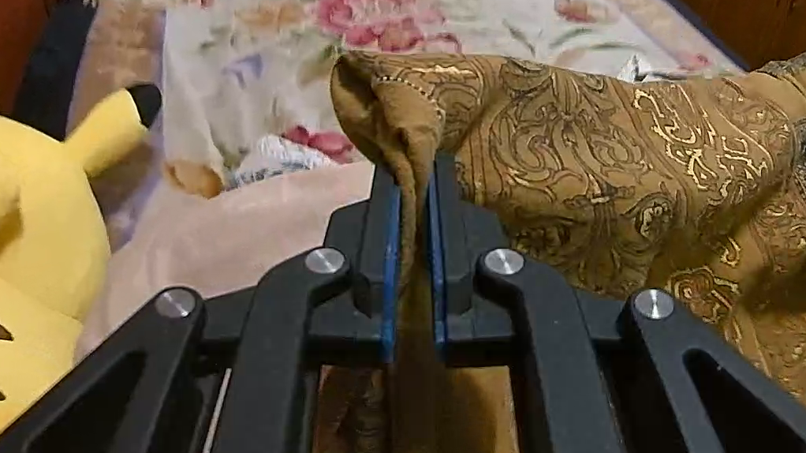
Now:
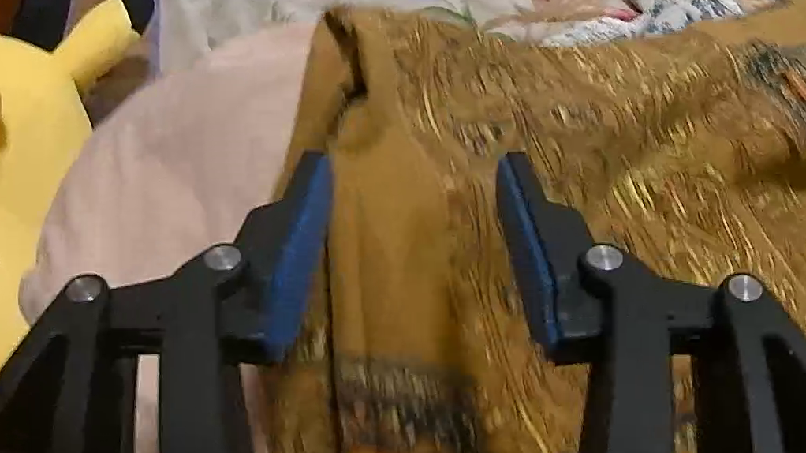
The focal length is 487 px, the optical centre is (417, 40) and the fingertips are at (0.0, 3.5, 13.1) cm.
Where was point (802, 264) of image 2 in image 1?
[781, 370]
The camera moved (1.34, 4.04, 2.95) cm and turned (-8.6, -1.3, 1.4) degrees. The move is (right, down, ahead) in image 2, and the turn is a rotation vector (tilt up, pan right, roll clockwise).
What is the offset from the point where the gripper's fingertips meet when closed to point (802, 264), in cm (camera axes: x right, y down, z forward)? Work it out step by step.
In image 1: (781, 370)
Lens distortion: too large to triangulate
Depth by eye ≈ 16.2 cm
Right of the camera ≈ 18.8 cm
Down from the camera ≈ 11.0 cm
Offset = (right, down, depth) - fingertips = (18.8, 11.0, 16.2) - (0.0, 3.5, 13.1) = (18.8, 7.5, 3.1) cm
Between the fingers? no
